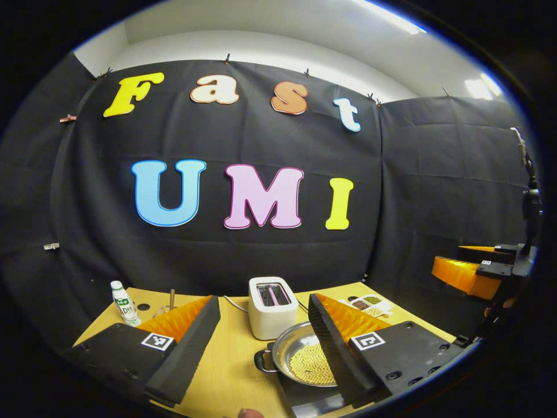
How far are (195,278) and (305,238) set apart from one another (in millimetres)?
567

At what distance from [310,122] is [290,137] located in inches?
6.68

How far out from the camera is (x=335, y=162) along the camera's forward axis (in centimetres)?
91.5

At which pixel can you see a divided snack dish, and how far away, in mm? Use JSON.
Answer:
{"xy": [371, 303], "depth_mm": 570}

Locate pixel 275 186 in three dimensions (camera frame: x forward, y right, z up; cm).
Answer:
(82.8, -1.1, 11.4)

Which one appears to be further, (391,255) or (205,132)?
(391,255)

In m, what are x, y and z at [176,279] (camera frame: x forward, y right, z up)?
(0.696, -0.461, -0.366)

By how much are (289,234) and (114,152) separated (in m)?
0.96

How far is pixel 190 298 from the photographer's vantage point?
624 millimetres

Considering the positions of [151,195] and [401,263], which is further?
[401,263]

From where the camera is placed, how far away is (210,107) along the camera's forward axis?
700 millimetres

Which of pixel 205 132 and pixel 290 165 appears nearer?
pixel 205 132

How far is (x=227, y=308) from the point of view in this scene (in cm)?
58.9

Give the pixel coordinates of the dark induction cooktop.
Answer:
[313, 400]

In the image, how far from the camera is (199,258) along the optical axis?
0.73m

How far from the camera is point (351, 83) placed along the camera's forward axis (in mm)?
965

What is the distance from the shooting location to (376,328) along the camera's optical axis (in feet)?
0.23

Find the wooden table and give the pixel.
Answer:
(232, 371)

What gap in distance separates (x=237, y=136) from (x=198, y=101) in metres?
0.29

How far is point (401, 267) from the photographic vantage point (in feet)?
2.79
